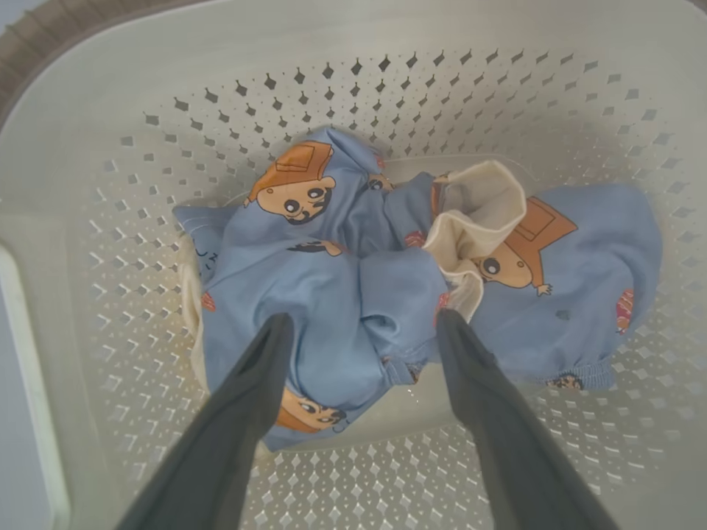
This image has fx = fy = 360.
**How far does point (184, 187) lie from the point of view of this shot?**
around 7.2 in

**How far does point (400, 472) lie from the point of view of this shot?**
around 7.7 in

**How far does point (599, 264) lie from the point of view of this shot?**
around 5.6 in

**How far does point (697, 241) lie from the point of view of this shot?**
around 6.0 in

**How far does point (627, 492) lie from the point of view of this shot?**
around 5.8 in

